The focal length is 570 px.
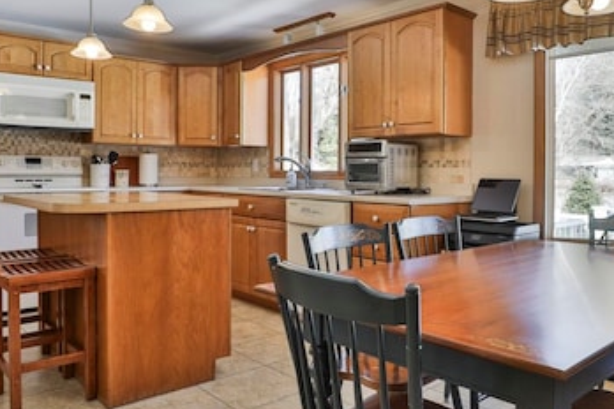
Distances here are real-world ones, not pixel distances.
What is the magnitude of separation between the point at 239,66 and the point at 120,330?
3275mm

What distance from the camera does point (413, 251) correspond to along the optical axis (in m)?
2.79

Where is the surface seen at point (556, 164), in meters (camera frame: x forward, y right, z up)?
(3.23, 1.50, 0.24)

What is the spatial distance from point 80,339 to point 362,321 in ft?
7.29

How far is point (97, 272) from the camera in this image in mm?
2641

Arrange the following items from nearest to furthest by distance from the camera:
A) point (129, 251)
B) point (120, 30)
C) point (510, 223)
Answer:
point (129, 251) → point (510, 223) → point (120, 30)

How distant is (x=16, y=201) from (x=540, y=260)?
2446 mm

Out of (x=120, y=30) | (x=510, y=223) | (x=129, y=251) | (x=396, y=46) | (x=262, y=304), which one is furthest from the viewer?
(x=120, y=30)

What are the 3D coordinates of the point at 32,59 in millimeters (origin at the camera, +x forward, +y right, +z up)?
(4753, -2126, 1153)

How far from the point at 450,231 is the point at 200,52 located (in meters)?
4.39

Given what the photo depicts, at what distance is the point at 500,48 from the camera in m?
3.28

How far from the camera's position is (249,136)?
17.8ft

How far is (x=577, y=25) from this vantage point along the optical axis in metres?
2.86

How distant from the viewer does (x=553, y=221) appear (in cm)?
325

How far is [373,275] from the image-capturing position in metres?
1.71

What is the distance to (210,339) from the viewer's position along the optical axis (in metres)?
2.87

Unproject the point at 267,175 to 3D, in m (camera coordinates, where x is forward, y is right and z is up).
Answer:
(5.60, -0.36, 0.29)

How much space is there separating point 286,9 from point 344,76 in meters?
0.71

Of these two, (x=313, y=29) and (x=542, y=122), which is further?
(x=313, y=29)

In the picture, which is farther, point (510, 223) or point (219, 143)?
point (219, 143)

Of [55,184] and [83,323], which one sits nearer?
[83,323]

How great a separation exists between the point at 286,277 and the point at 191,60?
17.3 feet

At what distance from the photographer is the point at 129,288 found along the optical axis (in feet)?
8.60
